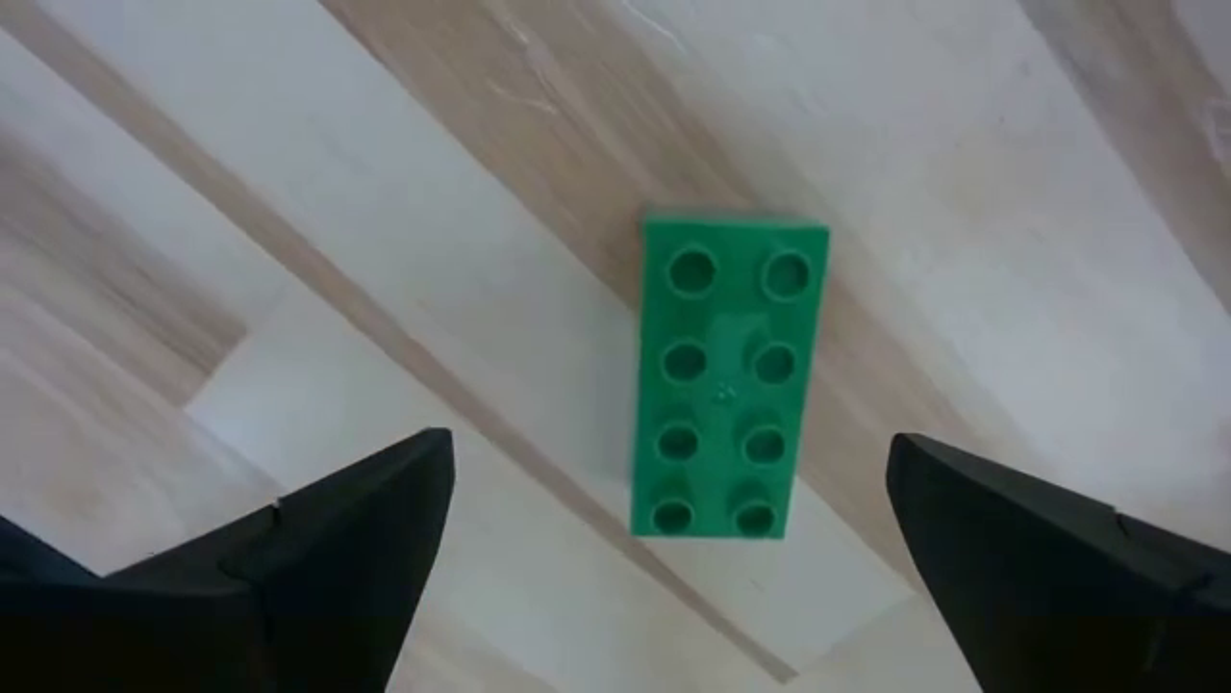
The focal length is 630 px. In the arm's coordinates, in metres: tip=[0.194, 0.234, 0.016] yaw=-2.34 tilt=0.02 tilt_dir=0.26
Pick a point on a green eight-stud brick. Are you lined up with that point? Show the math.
Green eight-stud brick: at (728, 376)
Spot straight below the gripper: (675, 436)
Offset right in the picture ≈ 0.009 m
Offset up in the picture ≈ 0.011 m
Picture right, in the arm's axes = (cos(yaw), sin(yaw)) = (cos(-2.34), sin(-2.34)) = (-0.696, -0.718)
Picture up, in the arm's axes = (-sin(yaw), cos(yaw)) = (0.718, -0.696)
Move = offset right * picture right + offset up * picture up = 0.009 * (-0.696, -0.718) + 0.011 * (0.718, -0.696) = (0.002, -0.014) m
Target = tip + move = (0.194, 0.234) + (0.002, -0.014) = (0.196, 0.220) m
Length of the move = sqrt(0.002^2 + (-0.014)^2) = 0.014 m
Lined up (within 0.02 m)? 0.014 < 0.02, so yes
